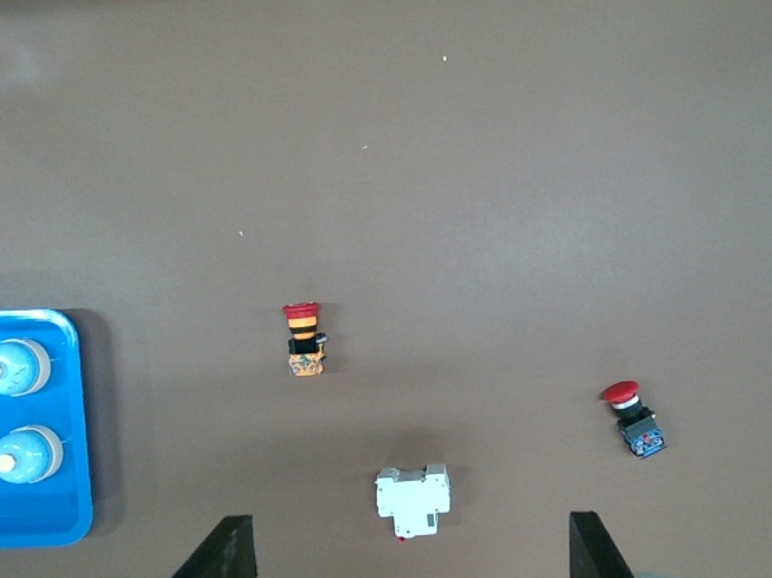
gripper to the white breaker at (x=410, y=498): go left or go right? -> left
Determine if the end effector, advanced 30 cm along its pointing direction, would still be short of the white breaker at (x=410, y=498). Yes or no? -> yes
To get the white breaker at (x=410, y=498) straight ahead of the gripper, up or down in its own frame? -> down
